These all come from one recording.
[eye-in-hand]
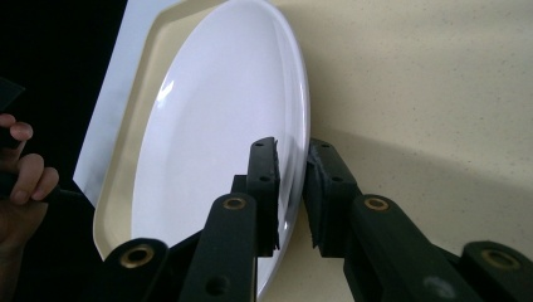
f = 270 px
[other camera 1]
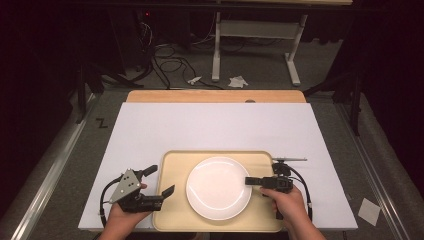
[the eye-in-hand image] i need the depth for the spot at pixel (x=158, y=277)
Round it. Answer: around 0.05 meters
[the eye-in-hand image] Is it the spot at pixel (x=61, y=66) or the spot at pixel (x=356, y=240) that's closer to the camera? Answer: the spot at pixel (x=356, y=240)
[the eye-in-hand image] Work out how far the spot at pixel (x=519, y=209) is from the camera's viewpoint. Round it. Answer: around 0.08 meters
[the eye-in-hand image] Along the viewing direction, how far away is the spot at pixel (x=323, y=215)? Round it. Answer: around 0.08 meters
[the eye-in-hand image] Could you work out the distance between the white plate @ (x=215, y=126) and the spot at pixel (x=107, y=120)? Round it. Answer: around 0.30 meters
